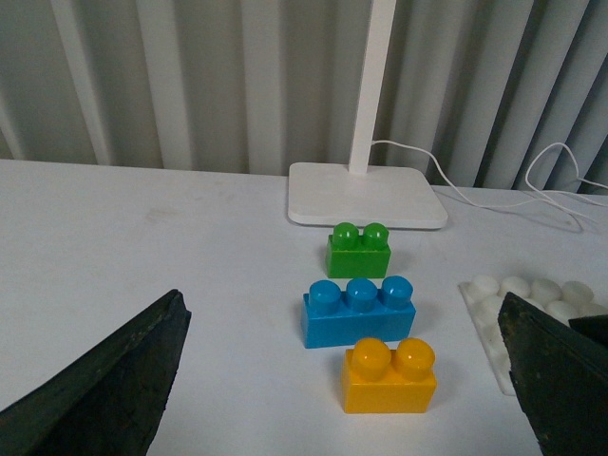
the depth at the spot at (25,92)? 62.9 cm, roughly.
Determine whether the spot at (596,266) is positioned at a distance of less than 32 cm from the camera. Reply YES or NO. NO
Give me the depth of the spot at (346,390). 28.3 cm.
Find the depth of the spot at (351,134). Around 65.2 cm.
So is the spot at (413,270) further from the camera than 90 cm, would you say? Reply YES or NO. NO
